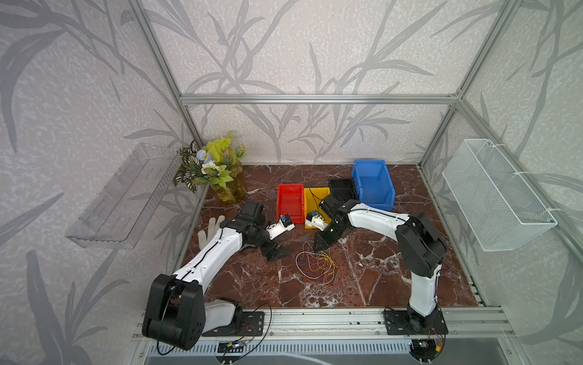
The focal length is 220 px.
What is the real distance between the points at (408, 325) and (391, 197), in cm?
47.4
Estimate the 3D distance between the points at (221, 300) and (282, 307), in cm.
22.7
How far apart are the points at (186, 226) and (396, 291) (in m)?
0.942
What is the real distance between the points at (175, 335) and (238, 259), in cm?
49.4
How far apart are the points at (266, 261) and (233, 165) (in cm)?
42.3
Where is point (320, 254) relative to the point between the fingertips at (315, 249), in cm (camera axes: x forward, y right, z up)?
-2.0, 1.8, -1.4
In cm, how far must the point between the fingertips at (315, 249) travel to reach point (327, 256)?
5.2
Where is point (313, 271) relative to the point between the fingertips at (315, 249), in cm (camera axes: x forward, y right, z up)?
-1.8, -0.8, -7.9
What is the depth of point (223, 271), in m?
0.867
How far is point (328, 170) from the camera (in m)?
1.208
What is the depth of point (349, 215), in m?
0.670
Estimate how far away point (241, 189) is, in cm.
108.8
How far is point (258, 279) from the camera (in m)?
0.847
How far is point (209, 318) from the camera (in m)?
0.524
